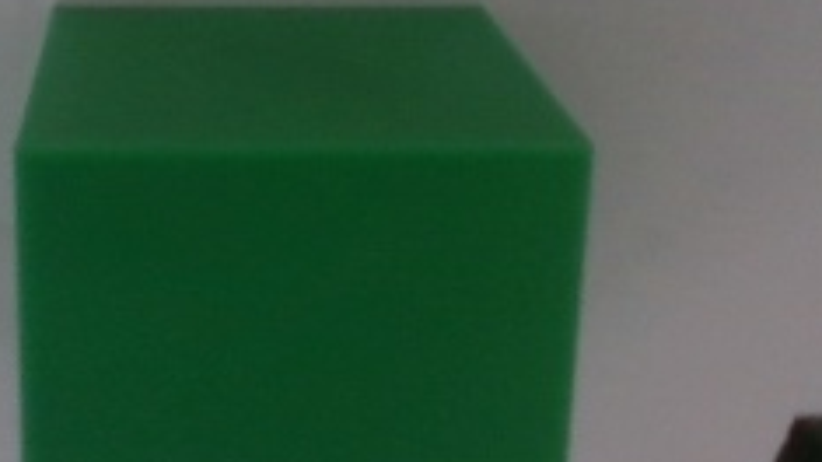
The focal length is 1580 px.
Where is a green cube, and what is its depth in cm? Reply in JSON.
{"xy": [299, 320], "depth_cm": 13.6}
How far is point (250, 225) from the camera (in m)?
0.134
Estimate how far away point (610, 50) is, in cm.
18.3
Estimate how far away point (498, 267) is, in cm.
14.0
